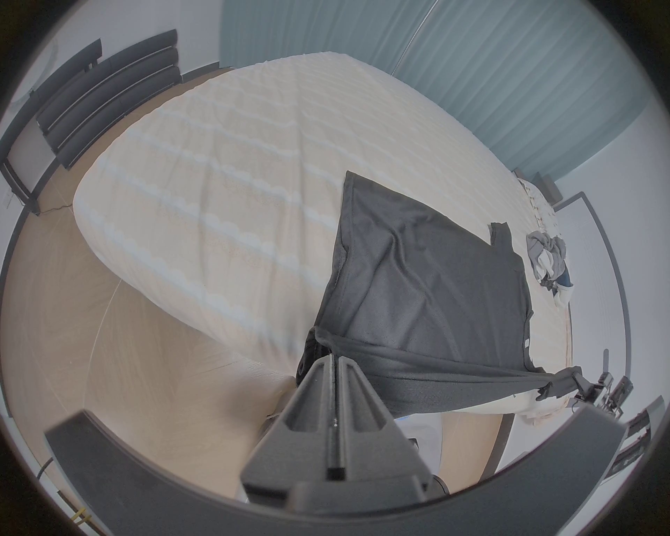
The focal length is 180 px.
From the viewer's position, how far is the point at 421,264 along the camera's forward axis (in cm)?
25.4

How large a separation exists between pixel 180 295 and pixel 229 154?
20.8cm

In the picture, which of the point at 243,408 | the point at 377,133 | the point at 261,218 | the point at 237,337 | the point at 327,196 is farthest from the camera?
the point at 243,408

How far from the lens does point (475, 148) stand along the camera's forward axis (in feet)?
2.214

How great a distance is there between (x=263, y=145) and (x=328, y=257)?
0.212 metres

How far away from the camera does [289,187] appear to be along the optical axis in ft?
0.754

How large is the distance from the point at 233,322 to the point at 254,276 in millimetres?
53

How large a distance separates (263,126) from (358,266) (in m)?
0.299

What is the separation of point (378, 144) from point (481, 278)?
1.165ft

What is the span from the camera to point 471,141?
69.7 cm

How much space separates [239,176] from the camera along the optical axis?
0.701ft

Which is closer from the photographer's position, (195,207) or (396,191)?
(195,207)

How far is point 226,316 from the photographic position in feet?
0.550

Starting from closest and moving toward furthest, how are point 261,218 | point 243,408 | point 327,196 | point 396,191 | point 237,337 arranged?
point 237,337 → point 261,218 → point 327,196 → point 396,191 → point 243,408

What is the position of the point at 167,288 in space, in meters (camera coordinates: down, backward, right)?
(0.022, -0.155, -0.182)

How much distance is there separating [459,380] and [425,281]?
0.151 m

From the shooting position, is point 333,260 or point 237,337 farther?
point 333,260

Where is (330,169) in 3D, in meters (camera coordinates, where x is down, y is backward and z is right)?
(-0.157, -0.267, -0.005)

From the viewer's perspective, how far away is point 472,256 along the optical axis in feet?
1.033

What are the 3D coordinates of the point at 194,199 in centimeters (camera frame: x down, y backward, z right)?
(-8.6, -18.3, -17.3)

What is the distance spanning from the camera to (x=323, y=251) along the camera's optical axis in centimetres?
21.9

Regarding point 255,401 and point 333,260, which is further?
point 255,401

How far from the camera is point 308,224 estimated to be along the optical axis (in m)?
0.223
